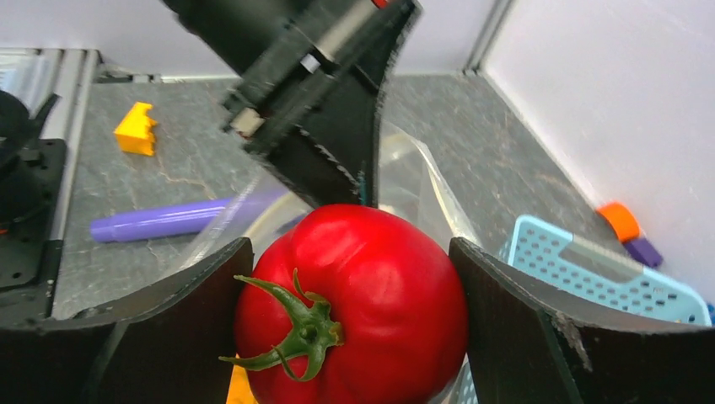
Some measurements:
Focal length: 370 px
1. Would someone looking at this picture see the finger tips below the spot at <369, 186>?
Yes.
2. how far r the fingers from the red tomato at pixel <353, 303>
About 51 mm.
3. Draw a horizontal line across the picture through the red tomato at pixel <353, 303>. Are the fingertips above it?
Yes.
